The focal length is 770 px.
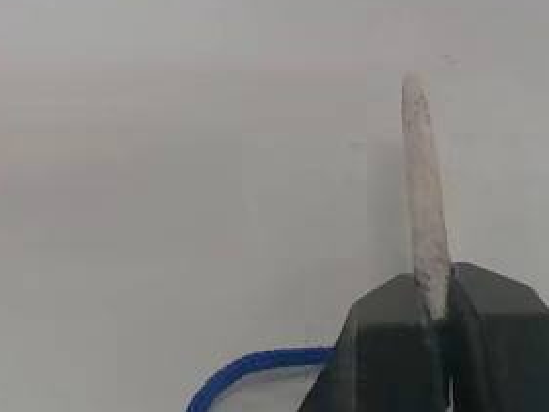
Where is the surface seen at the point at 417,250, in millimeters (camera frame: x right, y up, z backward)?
(19, -6, -103)

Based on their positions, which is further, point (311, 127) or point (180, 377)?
point (311, 127)

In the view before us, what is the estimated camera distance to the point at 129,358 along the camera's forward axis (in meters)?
0.11

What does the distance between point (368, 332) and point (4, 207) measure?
77 mm

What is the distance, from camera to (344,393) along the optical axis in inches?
2.75

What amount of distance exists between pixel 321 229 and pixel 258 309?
18 mm

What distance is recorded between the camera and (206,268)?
118 mm

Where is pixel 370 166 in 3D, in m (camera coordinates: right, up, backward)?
(0.016, 0.007, -0.130)

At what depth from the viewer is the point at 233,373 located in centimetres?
10.5

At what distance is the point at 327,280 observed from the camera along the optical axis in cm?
11.5

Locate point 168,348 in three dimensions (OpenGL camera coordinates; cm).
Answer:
(-1.4, -2.0, -10.9)

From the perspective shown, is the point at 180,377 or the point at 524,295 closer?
the point at 524,295

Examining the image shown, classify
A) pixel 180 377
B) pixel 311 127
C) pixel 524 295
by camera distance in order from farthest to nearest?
pixel 311 127, pixel 180 377, pixel 524 295

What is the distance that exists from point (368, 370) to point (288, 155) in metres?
0.07

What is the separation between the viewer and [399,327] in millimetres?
76

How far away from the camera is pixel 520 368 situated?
0.225 ft

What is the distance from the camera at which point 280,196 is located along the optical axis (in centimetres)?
12.7

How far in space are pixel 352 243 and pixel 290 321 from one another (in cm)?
1.7

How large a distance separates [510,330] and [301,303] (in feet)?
0.14

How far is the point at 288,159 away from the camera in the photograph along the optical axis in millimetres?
133

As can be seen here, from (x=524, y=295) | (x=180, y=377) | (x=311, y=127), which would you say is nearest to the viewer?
(x=524, y=295)

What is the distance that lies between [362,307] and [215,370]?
31 mm
